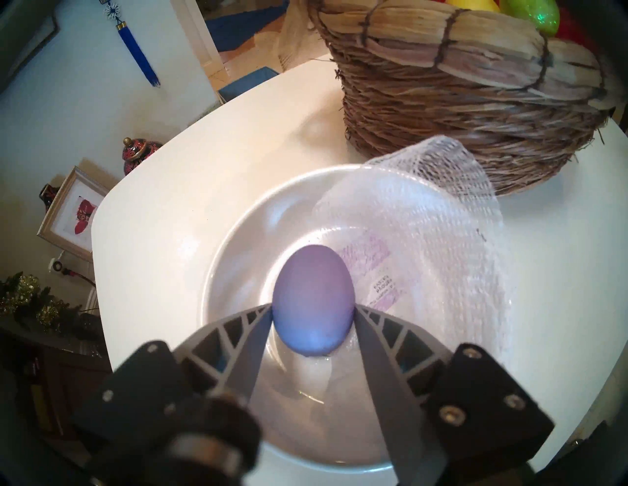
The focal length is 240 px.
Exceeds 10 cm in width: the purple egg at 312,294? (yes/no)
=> no
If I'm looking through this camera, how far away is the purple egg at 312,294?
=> approx. 113 mm
